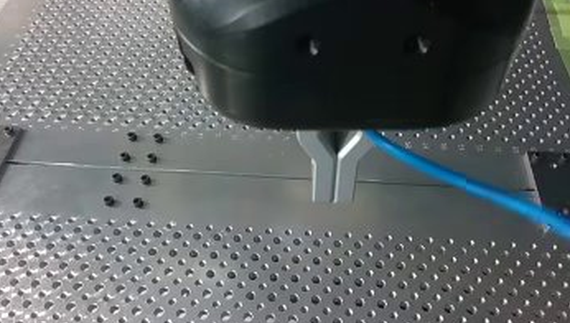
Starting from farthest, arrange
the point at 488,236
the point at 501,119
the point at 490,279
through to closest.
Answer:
the point at 501,119, the point at 488,236, the point at 490,279

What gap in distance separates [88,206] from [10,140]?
0.457ft

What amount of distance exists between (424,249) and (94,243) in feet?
1.058

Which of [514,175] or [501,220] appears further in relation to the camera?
[514,175]

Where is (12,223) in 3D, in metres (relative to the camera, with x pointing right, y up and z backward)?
(-0.273, -0.062, -0.507)

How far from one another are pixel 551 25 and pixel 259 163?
18.51 inches

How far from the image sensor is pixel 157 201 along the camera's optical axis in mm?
523

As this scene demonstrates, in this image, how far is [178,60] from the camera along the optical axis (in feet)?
2.184

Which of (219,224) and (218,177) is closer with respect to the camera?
(219,224)

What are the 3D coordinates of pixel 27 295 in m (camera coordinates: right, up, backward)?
(-0.234, -0.122, -0.458)

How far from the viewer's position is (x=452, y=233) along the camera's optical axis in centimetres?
49.5

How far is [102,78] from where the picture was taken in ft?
2.119

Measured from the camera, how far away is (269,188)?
1.747 ft

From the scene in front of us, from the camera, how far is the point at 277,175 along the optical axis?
54.3 cm

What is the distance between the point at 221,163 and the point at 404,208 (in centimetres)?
20.3

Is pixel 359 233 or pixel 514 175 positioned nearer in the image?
pixel 359 233

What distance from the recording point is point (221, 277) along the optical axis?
46.7cm

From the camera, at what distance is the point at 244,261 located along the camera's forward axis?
1.566 ft

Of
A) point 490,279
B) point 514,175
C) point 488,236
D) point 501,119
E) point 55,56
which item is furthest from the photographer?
point 55,56

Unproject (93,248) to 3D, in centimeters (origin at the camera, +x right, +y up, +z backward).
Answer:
(-18.8, -8.5, -49.2)

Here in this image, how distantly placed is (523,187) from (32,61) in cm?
62.0

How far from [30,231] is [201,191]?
6.73 inches

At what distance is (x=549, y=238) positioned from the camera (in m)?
0.488
